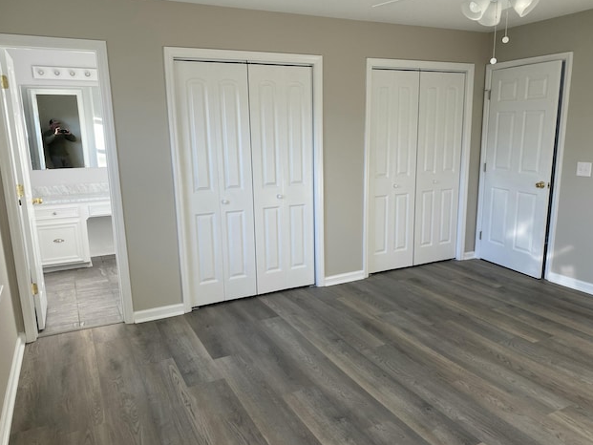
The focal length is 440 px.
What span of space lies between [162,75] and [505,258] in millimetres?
3794

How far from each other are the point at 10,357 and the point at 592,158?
4640mm

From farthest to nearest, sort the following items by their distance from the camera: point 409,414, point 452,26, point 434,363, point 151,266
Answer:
point 452,26, point 151,266, point 434,363, point 409,414

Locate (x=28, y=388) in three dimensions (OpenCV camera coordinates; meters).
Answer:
(-1.61, 1.00, 2.66)

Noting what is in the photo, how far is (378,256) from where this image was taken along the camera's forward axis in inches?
180

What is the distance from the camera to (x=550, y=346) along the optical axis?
305 centimetres

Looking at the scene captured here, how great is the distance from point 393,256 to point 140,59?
9.88ft

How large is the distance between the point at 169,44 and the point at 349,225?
225 cm

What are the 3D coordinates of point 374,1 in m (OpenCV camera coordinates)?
(0.59, -1.67, 3.34)

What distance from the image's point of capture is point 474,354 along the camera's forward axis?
2956 millimetres

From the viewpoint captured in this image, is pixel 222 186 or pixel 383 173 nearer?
pixel 222 186

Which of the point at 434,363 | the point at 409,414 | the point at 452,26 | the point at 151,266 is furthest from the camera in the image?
the point at 452,26

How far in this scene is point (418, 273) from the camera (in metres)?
4.59

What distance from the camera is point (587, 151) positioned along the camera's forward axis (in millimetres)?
3827

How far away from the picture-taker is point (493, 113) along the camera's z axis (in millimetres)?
4627

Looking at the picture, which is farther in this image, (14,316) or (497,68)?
(497,68)

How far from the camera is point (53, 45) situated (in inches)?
117

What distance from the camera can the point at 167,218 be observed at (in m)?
3.52

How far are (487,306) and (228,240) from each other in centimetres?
228

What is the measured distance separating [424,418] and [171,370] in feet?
5.14

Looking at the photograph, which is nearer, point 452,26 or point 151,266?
point 151,266

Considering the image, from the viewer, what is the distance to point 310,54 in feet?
12.5

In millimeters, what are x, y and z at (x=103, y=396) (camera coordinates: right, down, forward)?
(-1121, 1014, 2570)
